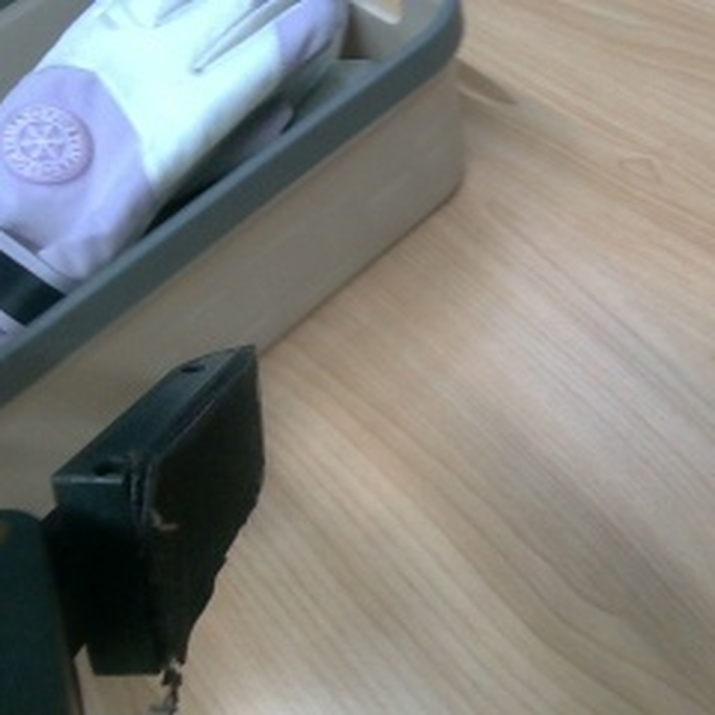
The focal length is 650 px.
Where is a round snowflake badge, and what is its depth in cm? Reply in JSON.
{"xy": [43, 132], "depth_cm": 23.5}
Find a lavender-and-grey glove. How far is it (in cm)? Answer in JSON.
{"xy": [162, 67], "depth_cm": 24.1}
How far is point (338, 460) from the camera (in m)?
0.243
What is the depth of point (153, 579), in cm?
6.6
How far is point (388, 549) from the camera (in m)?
0.225
